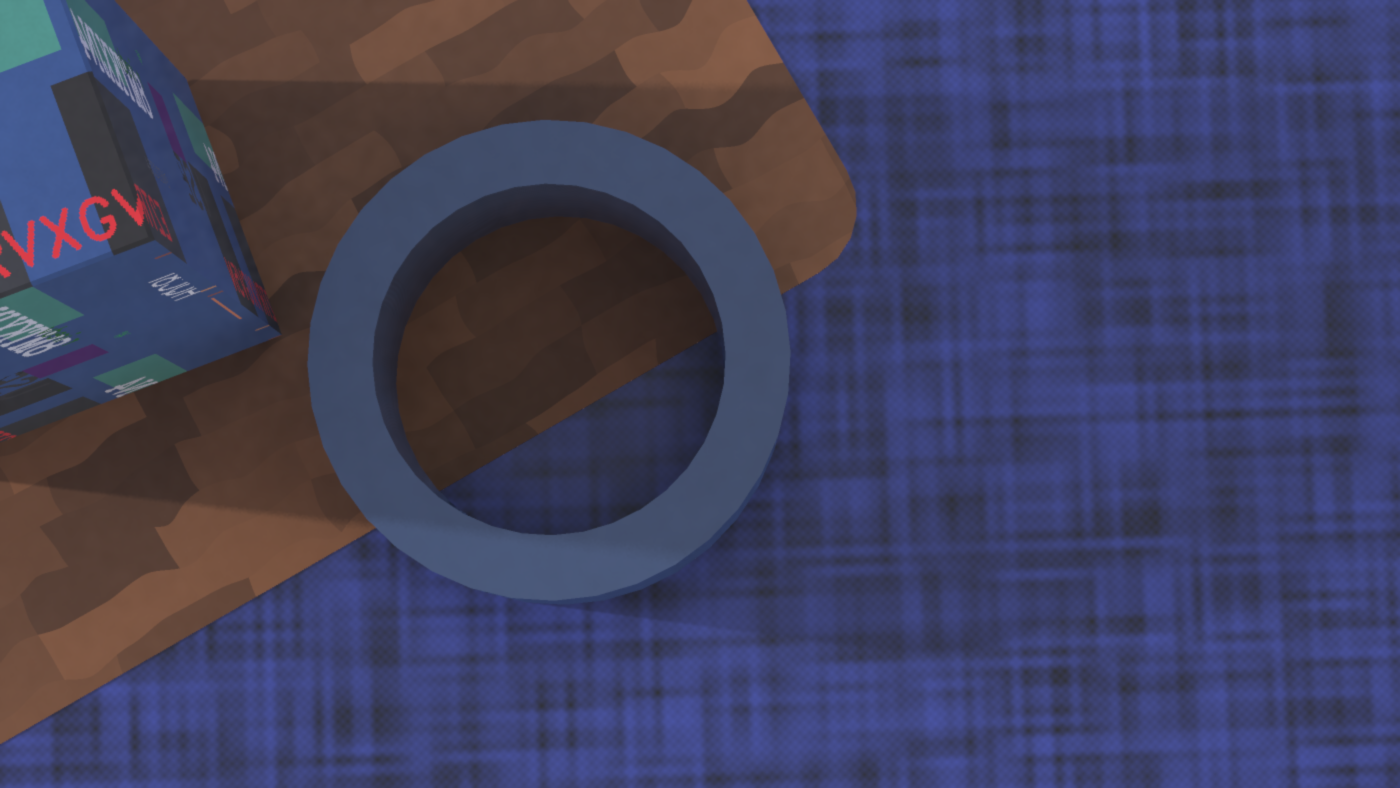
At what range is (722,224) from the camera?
646mm

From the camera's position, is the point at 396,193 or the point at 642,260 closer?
the point at 396,193

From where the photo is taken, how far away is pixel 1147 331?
2.273ft

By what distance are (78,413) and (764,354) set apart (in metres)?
0.165

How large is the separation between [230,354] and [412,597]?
0.070 m

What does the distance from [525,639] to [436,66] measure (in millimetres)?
135

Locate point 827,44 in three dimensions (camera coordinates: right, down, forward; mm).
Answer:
(30, -82, 699)

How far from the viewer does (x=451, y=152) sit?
648 millimetres

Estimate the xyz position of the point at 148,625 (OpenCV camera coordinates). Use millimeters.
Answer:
(-127, 53, 688)

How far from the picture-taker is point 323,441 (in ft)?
2.109

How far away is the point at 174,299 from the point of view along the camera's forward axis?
599 mm

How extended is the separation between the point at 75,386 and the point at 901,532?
18.9 centimetres

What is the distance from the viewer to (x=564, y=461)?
69.1cm

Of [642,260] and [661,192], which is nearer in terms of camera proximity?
[661,192]

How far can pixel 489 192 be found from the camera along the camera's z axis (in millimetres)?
647

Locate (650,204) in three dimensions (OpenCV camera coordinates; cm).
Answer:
(-1.1, -4.1, 64.7)

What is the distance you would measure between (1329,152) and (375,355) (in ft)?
0.744

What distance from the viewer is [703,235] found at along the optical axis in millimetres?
646

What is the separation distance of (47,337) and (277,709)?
0.133 meters

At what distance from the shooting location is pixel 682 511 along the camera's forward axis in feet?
2.103

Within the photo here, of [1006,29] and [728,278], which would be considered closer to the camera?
[728,278]
